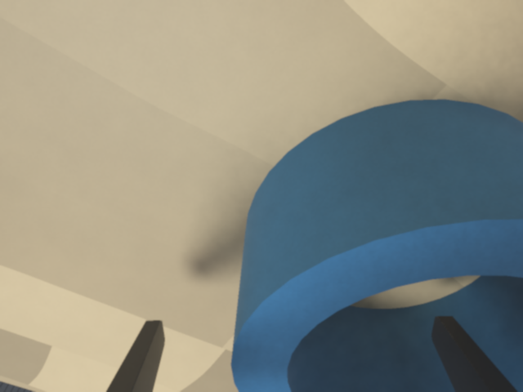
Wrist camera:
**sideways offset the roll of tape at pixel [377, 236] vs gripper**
0.3 in to the right

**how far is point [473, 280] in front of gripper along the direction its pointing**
0.7 in

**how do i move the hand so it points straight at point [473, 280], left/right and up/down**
2.6 in to the right / 0.2 in up

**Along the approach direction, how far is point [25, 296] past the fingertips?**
1.2 in

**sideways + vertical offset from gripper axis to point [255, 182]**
0.6 in to the left / 1.9 in up

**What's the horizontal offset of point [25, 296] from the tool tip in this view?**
4.3 in to the left

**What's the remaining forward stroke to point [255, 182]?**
0.5 in

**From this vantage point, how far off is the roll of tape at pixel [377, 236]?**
2.7 in

